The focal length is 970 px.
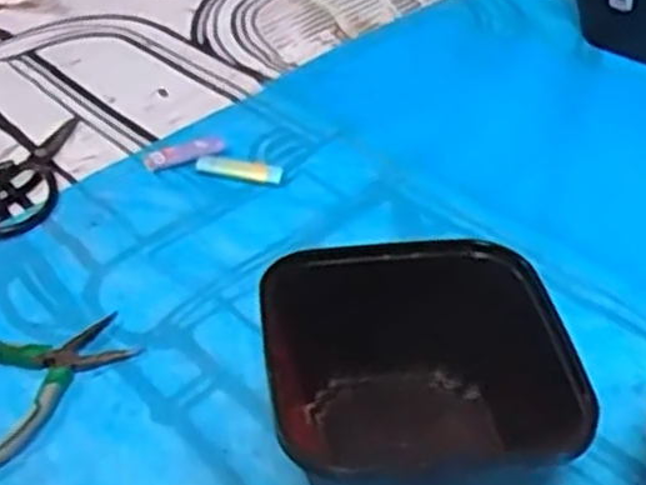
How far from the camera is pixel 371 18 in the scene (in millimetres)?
1259

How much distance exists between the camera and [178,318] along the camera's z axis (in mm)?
777

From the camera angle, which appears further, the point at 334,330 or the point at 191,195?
the point at 191,195

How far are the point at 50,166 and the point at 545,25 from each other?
2.053 ft

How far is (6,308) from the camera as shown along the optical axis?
80.0 cm

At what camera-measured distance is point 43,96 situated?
108.0 cm

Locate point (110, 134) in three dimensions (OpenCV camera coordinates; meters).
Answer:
(-0.227, -0.116, 1.015)

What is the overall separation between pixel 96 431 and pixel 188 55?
2.035 ft

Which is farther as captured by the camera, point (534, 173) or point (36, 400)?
point (534, 173)

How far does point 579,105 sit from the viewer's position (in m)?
1.05

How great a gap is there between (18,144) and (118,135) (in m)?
0.11

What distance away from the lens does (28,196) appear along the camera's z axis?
93.0cm

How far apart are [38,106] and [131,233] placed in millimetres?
298

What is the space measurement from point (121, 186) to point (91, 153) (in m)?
0.09

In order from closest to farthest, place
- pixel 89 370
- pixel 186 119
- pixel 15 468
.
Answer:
1. pixel 15 468
2. pixel 89 370
3. pixel 186 119

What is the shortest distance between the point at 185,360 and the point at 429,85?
45.9 centimetres

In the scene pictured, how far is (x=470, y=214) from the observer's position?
0.91m

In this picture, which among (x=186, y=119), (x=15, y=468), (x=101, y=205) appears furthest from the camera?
(x=186, y=119)

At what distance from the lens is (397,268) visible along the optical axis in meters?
0.67

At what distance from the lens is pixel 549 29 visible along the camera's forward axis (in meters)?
1.17

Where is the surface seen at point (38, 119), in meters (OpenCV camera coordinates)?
(-0.321, -0.138, 1.059)

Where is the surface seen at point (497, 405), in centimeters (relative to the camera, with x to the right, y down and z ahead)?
(12.2, 11.3, 70.5)
